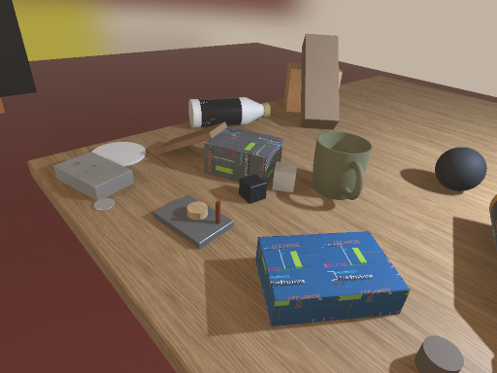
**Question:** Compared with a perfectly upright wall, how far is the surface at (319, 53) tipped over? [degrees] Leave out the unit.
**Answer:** 45

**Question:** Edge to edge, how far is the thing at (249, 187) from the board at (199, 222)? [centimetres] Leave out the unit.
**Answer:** 5.0

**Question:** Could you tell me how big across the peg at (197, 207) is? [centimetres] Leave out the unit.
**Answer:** 2.5

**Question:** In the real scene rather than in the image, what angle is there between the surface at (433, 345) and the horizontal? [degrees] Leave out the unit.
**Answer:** 0

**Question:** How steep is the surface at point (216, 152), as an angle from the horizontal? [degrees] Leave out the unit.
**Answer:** 90

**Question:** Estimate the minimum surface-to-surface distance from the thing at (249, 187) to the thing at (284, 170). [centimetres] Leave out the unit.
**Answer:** 2.3

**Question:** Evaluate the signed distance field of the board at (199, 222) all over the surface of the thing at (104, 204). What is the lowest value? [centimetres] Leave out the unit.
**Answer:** 5.9

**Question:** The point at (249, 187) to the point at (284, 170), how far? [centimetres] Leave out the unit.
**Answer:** 6.6

